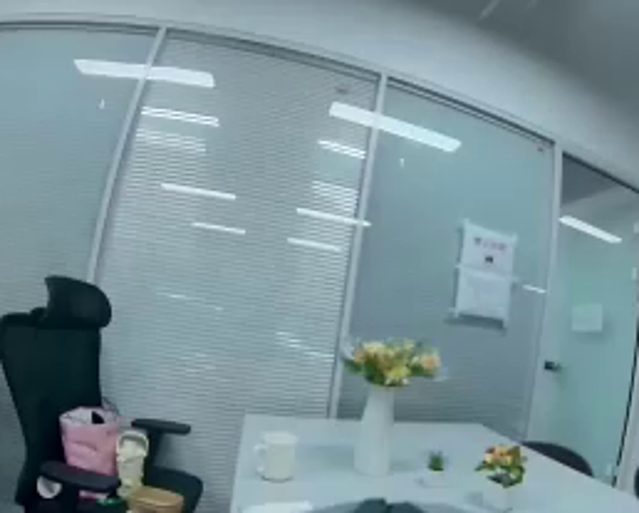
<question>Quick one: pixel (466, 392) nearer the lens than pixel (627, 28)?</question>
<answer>Yep.</answer>
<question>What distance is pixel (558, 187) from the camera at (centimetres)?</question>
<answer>189 cm.</answer>
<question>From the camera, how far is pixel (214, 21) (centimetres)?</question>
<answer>178 cm.</answer>
